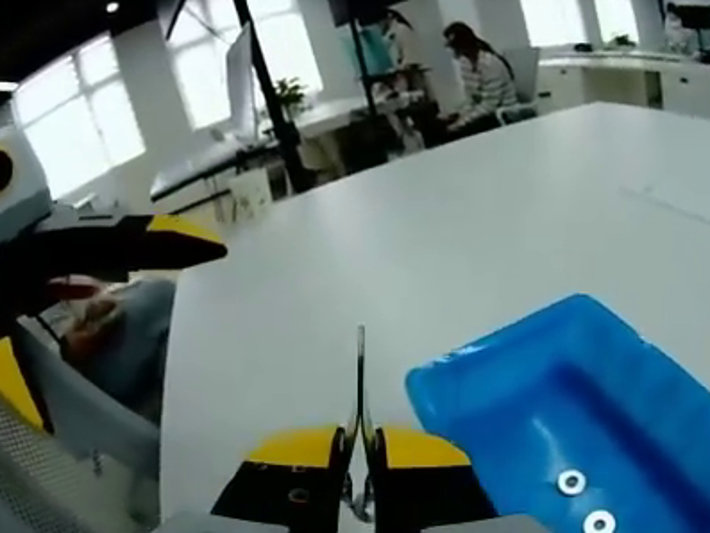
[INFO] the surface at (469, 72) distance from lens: 1.904 meters
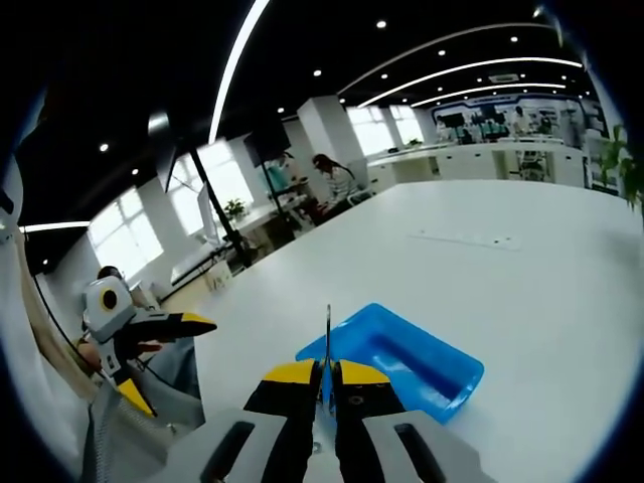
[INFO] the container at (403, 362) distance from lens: 0.219 meters
